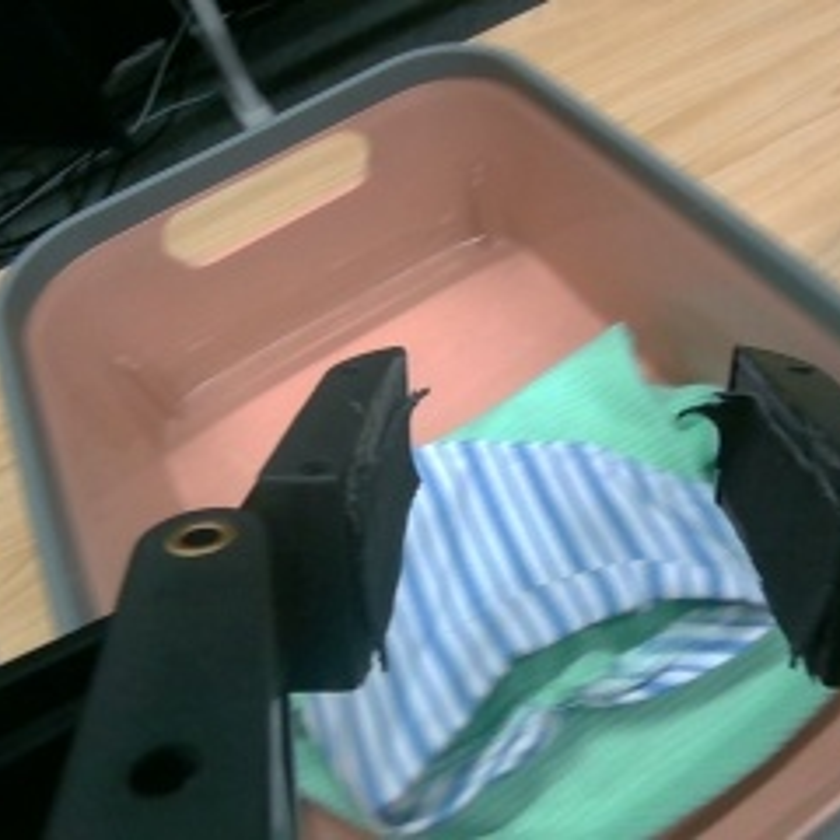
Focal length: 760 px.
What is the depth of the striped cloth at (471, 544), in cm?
23.0
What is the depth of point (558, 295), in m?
0.317
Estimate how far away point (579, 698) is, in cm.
20.3
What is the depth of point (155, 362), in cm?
29.6
